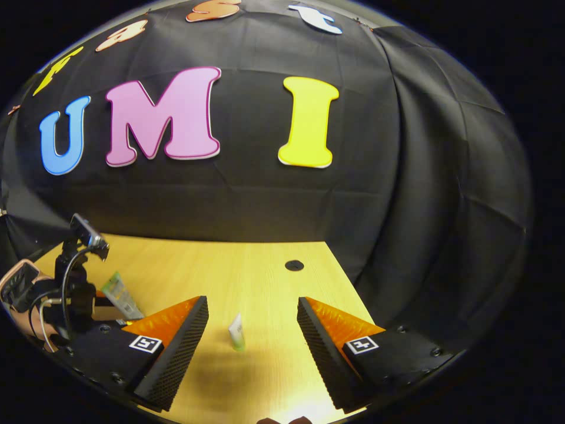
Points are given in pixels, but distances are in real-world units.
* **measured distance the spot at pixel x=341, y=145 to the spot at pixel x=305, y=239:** 0.373 m
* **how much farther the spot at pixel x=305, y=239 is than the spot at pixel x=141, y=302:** 0.366 m
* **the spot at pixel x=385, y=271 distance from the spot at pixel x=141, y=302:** 0.844 m
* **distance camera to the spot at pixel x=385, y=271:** 0.669 m
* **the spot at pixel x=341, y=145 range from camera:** 0.527 m
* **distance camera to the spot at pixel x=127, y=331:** 0.058 m
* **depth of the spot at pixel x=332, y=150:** 0.527 m
